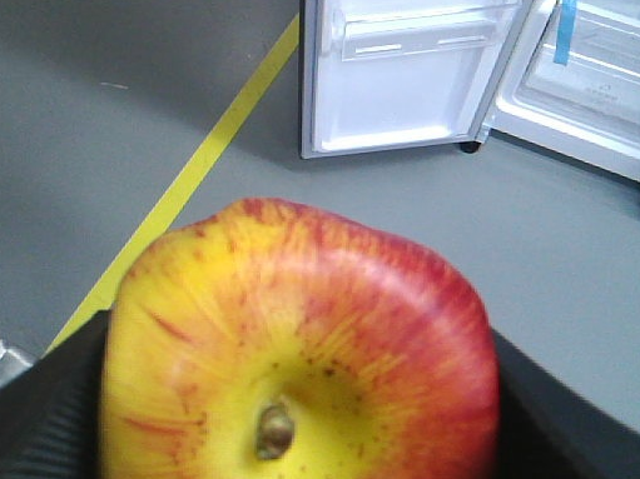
1. what depth is the surface at [299, 160] at
Answer in centimeters.
139.0 centimeters.
2. Which is nearer in depth, the surface at [269, 91] or the surface at [403, 402]?
The surface at [403, 402].
3. What's the range from the camera to the surface at [571, 428] in centimeters?
8.5 centimeters.
4. The surface at [362, 138]: how much farther than the surface at [383, 264] in centimeters?
118.7 centimeters.
5. how far between the surface at [403, 402] and the surface at [571, 428]
Answer in centimeters.
2.4 centimeters.
6. What is the distance between the camera and the surface at [496, 65] in centimeters?
115.6 centimeters.
